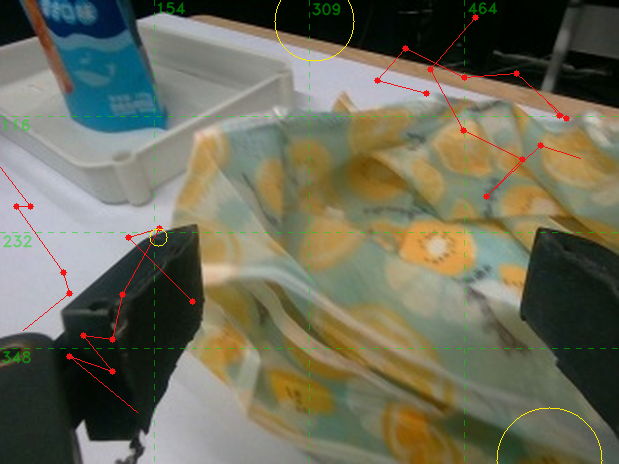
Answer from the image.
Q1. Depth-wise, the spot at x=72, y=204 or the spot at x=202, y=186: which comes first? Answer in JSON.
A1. {"answer": "spot at x=202, y=186"}

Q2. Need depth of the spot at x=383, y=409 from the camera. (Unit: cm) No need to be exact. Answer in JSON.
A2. {"answer_cm": 17}

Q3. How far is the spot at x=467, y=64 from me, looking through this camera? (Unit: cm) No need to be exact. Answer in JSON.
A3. {"answer_cm": 195}

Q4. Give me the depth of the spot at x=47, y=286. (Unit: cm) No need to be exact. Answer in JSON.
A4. {"answer_cm": 25}

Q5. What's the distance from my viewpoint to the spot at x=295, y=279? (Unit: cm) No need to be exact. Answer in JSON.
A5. {"answer_cm": 13}

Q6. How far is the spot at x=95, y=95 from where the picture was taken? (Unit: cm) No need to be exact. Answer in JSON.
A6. {"answer_cm": 36}

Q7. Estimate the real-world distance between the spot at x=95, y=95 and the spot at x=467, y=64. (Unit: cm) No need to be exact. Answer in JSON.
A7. {"answer_cm": 196}

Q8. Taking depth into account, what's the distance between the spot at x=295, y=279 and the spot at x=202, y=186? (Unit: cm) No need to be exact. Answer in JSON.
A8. {"answer_cm": 6}

